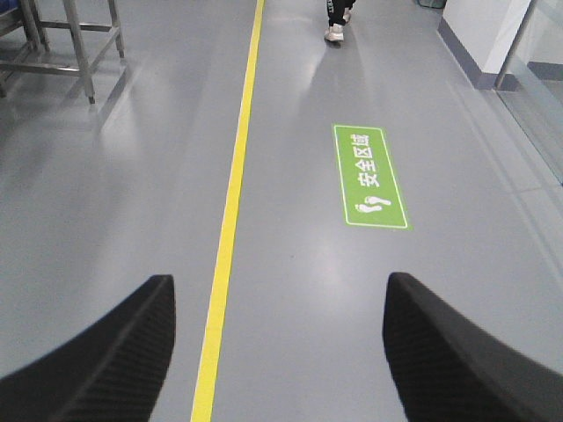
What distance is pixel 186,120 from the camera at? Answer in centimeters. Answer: 224.5 cm, roughly.
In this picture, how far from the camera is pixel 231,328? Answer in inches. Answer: The camera is 54.3 in from pixel 231,328.
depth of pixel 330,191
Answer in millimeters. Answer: It's about 1922 mm away.
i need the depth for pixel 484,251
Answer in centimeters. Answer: 152.9 cm from the camera.
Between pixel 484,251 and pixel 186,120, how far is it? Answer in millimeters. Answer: About 1511 mm, straight-line.
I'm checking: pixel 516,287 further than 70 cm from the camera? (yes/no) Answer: Yes.
